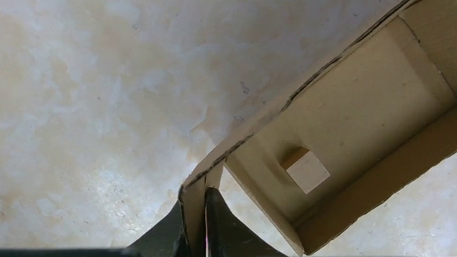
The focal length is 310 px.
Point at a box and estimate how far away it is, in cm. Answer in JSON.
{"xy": [396, 101], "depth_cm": 25.3}
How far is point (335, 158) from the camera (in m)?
0.264
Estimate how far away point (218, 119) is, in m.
0.258
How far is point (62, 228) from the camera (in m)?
0.278
